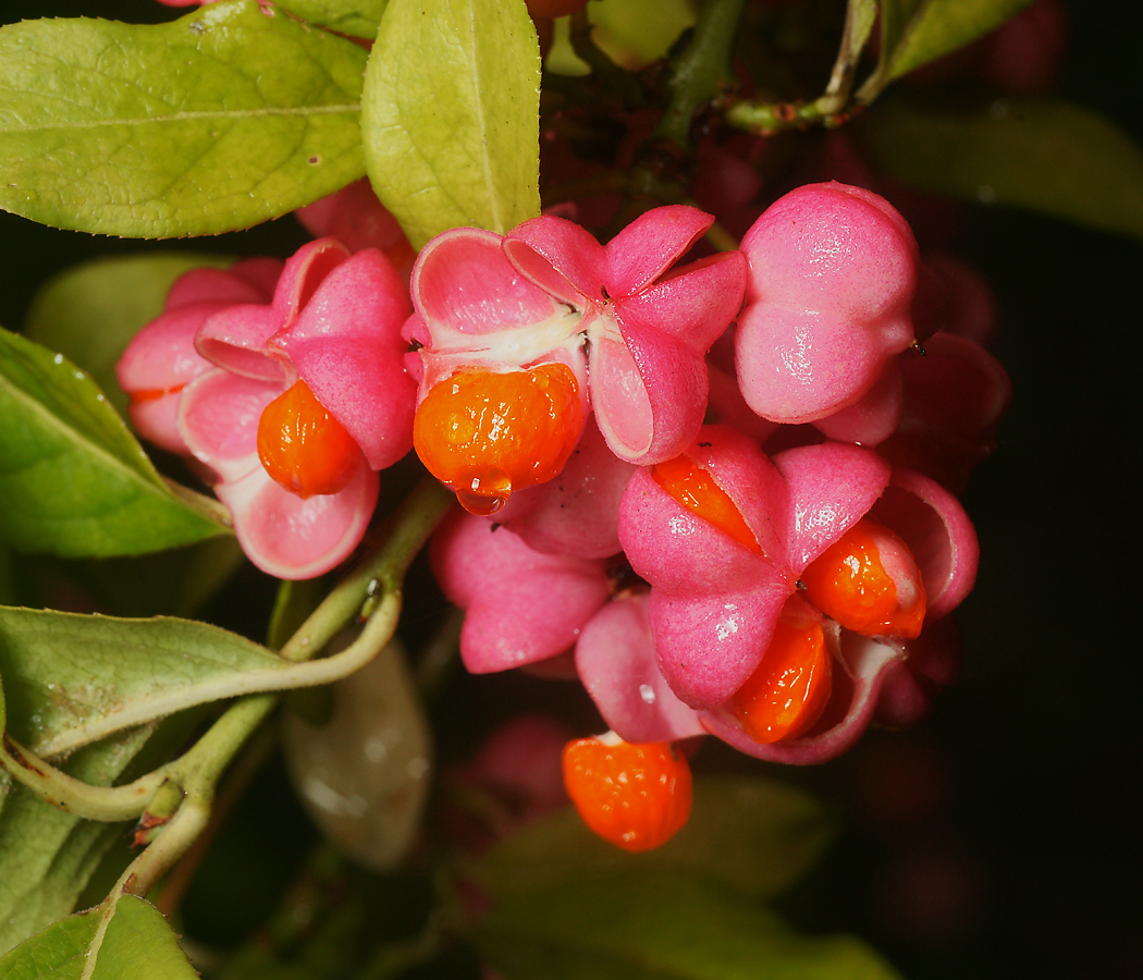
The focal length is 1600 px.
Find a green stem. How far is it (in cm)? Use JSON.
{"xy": [372, 571], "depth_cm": 7.4}
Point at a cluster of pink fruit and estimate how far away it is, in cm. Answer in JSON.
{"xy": [619, 457], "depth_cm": 6.6}
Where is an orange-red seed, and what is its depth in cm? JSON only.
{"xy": [499, 431], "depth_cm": 6.2}
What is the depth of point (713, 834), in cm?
10.7
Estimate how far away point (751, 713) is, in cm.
6.7
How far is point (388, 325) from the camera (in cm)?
6.9
